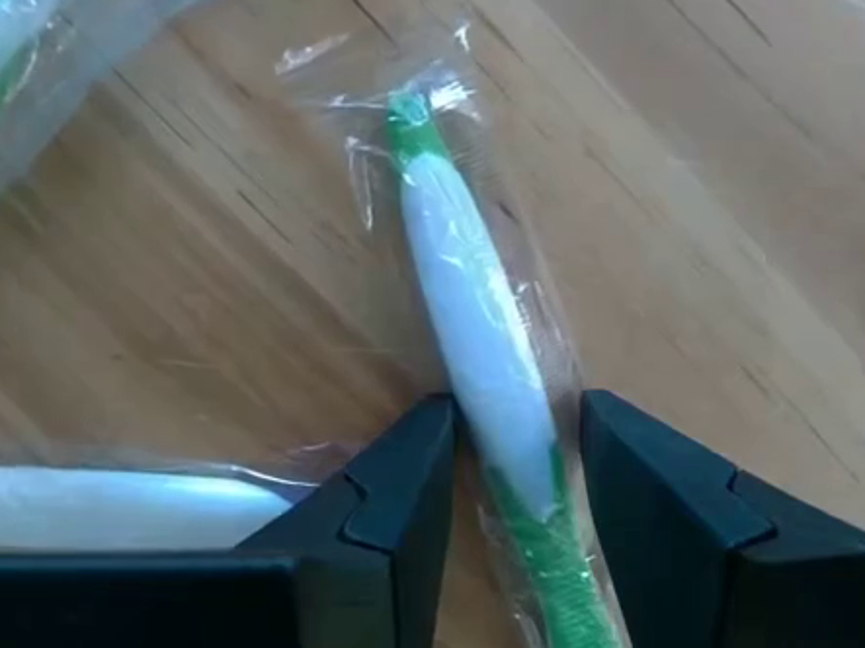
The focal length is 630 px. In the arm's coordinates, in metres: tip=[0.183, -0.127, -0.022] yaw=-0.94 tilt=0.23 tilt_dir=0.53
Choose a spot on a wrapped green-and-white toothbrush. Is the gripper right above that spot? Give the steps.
Wrapped green-and-white toothbrush: at (473, 356)
Spot straight below the gripper: (527, 412)
Offset right in the image: about -0.010 m
Offset up in the image: about 0.011 m
Image right, in the arm's axes = (cos(yaw), sin(yaw)) = (cos(-0.94), sin(-0.94)) = (0.590, -0.808)
Image up, in the arm's axes = (-sin(yaw), cos(yaw)) = (0.808, 0.590)
Move = offset right * image right + offset up * image up = -0.010 * (0.590, -0.808) + 0.011 * (0.808, 0.590) = (0.003, 0.015) m
Target = tip + move = (0.183, -0.127) + (0.003, 0.015) = (0.186, -0.112) m
Length of the move = sqrt(0.003^2 + 0.015^2) = 0.015 m
Lined up (within 0.02 m)? 0.015 < 0.02, so yes
